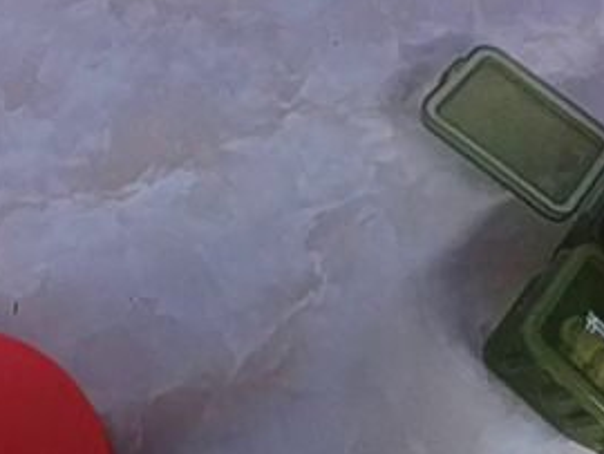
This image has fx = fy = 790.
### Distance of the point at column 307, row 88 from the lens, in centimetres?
~18.1 cm

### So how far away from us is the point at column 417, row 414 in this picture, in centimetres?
~15.8 cm

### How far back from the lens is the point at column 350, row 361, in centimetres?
~16.0 cm

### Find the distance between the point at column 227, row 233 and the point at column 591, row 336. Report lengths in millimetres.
~77 mm

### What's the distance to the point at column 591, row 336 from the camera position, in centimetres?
~14.5 cm

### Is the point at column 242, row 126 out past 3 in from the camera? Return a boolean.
true

